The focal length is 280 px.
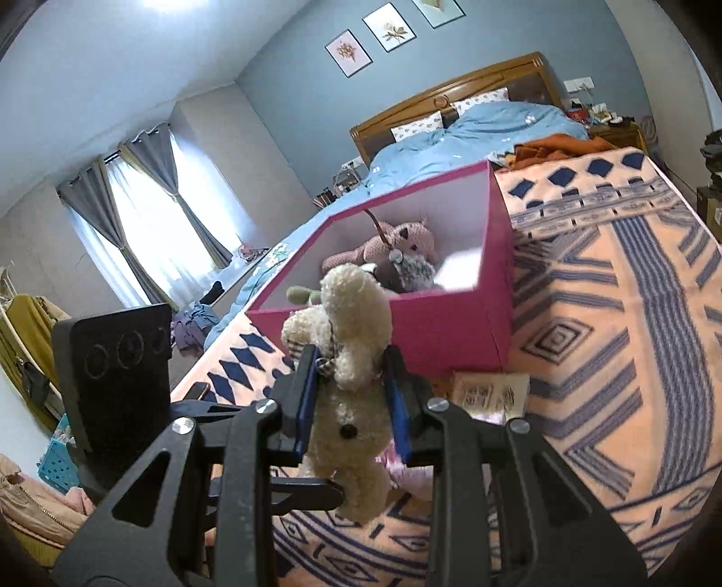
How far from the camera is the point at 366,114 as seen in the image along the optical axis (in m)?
2.097

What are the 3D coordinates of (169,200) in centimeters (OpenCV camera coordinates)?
(-173.4, -80.6, 219.3)

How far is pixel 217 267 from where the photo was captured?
2.535 meters

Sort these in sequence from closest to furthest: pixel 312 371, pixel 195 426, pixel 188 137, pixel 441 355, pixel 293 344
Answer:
pixel 195 426 < pixel 312 371 < pixel 293 344 < pixel 441 355 < pixel 188 137

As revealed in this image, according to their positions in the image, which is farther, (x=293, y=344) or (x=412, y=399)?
(x=293, y=344)

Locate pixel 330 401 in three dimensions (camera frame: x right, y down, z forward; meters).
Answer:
(-0.008, 0.049, 0.109)

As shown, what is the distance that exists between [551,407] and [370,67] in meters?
2.466

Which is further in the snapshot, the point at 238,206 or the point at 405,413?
the point at 238,206

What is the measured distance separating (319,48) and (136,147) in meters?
1.983

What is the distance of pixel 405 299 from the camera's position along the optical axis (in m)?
0.180

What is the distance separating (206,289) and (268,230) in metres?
0.849

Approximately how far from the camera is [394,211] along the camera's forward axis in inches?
15.98

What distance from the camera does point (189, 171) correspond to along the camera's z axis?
2.325 m

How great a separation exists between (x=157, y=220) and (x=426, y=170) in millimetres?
2351

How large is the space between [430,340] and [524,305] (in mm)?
120

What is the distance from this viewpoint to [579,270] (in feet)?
0.699

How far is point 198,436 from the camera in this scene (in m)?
0.063

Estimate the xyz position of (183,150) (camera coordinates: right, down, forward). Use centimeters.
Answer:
(-175.0, -140.3, 230.3)

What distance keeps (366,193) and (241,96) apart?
223.5 cm

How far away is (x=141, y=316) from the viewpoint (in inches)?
5.19

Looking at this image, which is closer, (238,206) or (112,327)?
(112,327)

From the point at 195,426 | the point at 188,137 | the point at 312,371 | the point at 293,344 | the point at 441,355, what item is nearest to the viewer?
the point at 195,426

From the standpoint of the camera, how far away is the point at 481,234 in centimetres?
36.0
